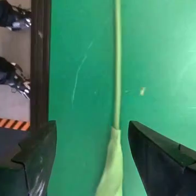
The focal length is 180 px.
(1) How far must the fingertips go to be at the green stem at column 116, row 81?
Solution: Something like 2.1 in.
